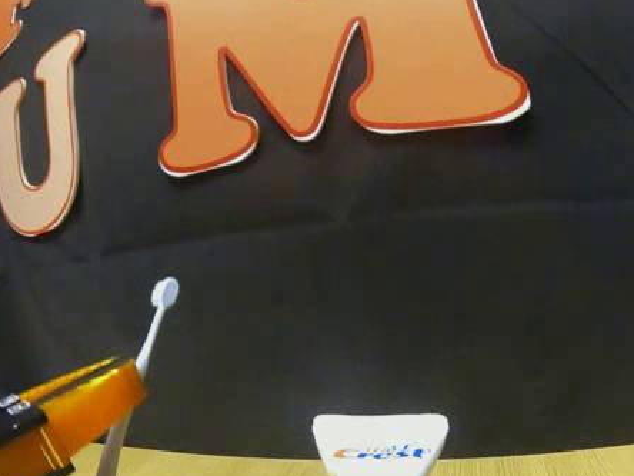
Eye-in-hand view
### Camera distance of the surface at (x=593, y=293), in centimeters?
Estimated at 34.9 cm.

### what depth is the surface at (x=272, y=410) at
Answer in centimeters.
48.6 cm or so.

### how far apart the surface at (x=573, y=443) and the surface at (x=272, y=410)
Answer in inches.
Best guess: 13.4 in.

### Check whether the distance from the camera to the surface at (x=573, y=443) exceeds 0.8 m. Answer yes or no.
no

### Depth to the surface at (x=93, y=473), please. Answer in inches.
19.7 in from the camera.

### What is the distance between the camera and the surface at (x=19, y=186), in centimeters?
Depth: 59.7 cm.

